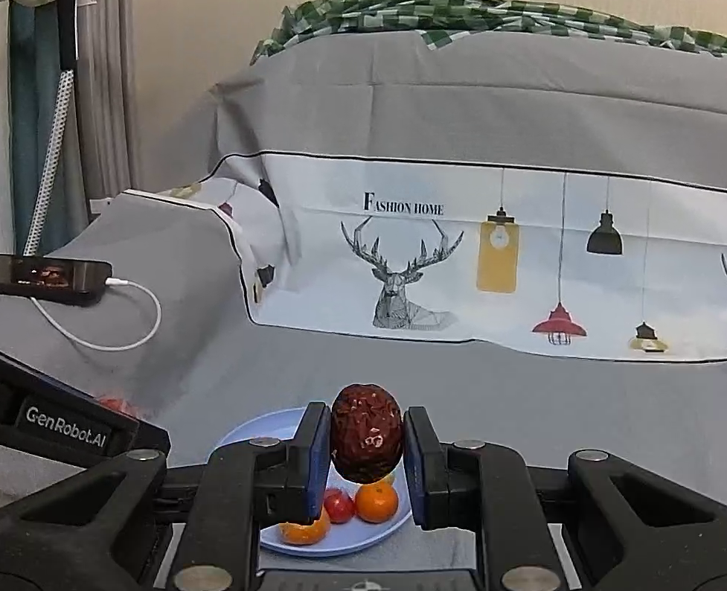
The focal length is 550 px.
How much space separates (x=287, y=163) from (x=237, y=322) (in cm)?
28.2

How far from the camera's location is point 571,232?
810 mm

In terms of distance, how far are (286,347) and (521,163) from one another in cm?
45.0

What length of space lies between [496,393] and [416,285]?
0.841 feet

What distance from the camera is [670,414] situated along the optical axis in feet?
1.908

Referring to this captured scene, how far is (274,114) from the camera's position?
0.887 m

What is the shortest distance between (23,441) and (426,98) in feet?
2.731

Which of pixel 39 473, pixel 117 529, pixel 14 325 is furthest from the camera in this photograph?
pixel 14 325

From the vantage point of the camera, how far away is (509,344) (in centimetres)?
75.0

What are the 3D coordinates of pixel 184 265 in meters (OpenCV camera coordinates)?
(-0.218, -0.036, 0.653)

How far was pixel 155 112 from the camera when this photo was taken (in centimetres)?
118.3

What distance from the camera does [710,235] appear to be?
0.747m

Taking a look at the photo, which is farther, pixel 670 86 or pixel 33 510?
pixel 670 86

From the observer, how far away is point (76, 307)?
1.625 feet

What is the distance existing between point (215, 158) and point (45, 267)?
49.6cm

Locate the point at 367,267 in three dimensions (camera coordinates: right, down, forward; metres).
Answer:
(0.006, -0.044, 0.876)

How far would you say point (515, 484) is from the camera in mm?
83

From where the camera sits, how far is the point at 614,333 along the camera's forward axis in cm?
75.8

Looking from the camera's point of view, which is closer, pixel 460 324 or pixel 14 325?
pixel 14 325

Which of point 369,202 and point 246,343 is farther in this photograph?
point 369,202

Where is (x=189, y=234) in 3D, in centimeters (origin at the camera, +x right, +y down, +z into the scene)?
(-22.4, -7.9, 69.2)

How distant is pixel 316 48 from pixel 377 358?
0.548m

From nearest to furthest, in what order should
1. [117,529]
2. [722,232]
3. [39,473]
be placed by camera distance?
[117,529] < [39,473] < [722,232]
